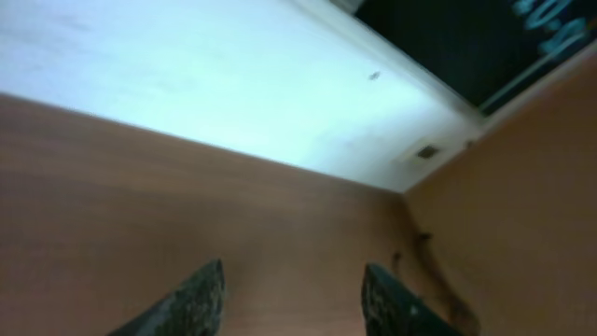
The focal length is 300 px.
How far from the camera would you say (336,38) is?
57.3 cm

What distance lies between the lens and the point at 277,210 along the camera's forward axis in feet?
2.354

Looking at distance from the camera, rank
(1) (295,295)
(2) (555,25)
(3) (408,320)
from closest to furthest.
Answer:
(3) (408,320), (1) (295,295), (2) (555,25)

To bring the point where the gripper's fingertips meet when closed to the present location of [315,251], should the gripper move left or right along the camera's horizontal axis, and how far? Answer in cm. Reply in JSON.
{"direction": "right", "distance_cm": 4.0}

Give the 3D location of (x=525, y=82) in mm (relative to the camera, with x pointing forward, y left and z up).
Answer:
(919, -695, 264)

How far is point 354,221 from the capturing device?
2.897 feet

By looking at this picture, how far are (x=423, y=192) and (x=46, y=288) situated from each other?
3.646 feet

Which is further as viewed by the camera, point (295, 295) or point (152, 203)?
point (295, 295)

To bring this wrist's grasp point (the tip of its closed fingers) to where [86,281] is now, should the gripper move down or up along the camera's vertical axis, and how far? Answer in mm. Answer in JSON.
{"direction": "down", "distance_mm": 119}

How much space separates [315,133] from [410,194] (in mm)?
606

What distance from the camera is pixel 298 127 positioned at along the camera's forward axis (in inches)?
29.20

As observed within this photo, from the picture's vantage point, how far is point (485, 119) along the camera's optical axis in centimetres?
100.9

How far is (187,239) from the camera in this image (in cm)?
53.3

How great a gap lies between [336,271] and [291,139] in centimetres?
33.9

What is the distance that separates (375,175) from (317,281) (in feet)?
1.591

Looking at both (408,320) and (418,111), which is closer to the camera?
(408,320)

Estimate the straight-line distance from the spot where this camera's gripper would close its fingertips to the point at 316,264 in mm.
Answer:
623

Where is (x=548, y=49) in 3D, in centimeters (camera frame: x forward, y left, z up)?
(82.5, -68.6, 32.7)

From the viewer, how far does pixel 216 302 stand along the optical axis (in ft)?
0.278

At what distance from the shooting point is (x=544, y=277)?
0.816 meters

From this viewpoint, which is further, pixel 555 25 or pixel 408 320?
pixel 555 25

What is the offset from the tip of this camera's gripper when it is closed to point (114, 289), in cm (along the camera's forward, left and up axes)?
(32.5, 25.8, -13.6)

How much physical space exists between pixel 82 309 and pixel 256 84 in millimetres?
459

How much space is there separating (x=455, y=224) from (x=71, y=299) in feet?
3.456

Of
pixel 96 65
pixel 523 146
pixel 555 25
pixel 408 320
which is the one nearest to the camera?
pixel 408 320

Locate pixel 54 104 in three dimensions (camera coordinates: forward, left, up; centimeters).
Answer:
(52.8, 43.1, 11.4)

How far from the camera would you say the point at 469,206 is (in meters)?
1.009
